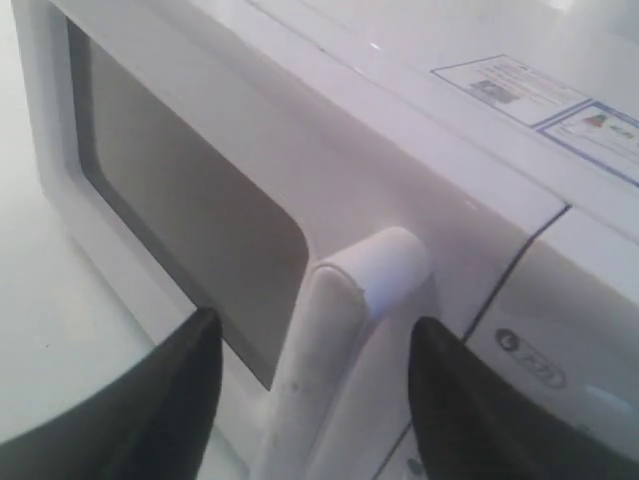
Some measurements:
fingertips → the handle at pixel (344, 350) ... 0.9 cm
